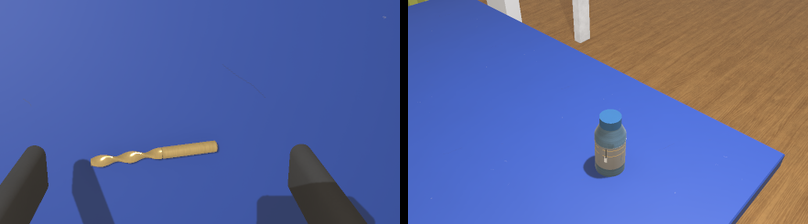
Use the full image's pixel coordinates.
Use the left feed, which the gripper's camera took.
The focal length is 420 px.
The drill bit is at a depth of 0.21 meters.
